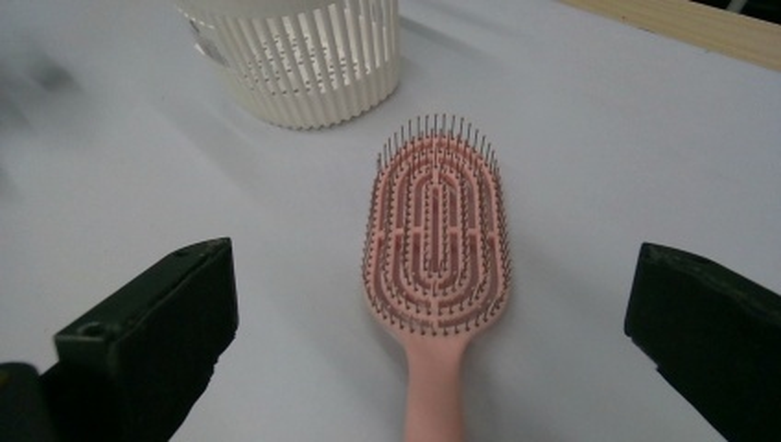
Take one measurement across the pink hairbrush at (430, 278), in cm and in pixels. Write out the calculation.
Actual size ~ 7.0 cm
Edges: (363, 278), (509, 278)
Size in the image = 509 - 363 = 146 px
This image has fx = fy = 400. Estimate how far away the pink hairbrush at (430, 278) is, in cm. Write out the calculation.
Depth = focal length * actual size / size in the image = 400 * 7.0 / 146 = 19.2 cm
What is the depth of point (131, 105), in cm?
30.6
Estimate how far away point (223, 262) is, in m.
0.082
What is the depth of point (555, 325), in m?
0.182
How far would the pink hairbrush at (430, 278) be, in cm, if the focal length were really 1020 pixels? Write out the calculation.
Depth = focal length * actual size / size in the image = 1020 * 7.0 / 146 = 48.9 cm
